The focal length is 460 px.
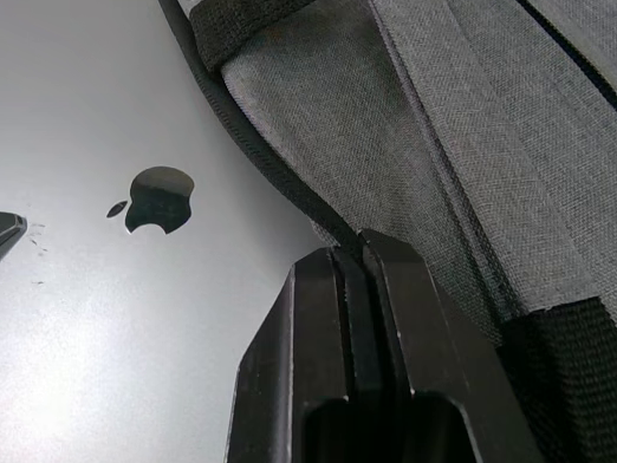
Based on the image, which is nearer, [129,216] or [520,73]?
[520,73]

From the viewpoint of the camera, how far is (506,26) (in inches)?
4.87

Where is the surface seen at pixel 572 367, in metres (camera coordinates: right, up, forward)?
(0.044, -0.023, 0.078)

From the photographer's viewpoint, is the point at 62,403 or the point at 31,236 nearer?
the point at 62,403

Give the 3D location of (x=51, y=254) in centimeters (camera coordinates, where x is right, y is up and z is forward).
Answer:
(-8.0, -0.7, 14.2)

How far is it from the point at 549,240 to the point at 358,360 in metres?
0.05

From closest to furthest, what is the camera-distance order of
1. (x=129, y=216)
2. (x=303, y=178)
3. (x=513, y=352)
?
(x=513, y=352) → (x=303, y=178) → (x=129, y=216)

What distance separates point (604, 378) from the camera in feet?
0.26

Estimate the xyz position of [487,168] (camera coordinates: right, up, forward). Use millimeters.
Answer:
(37, 13, 96)

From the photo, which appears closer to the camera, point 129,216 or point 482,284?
point 482,284

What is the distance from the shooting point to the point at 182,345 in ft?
0.40

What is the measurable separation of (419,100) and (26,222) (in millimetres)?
129

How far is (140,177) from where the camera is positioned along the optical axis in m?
0.15

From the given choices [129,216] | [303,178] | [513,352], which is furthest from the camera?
[129,216]

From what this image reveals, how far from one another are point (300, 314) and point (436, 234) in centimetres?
4.4

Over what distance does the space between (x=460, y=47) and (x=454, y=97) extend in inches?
0.62

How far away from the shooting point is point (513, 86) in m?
0.11

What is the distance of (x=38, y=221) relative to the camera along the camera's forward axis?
0.15 metres

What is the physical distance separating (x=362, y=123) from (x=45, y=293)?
0.340 ft

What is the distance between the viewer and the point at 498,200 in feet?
0.30

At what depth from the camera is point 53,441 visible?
4.51 inches

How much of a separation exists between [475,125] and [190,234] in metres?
0.08

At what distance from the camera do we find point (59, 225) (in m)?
0.15
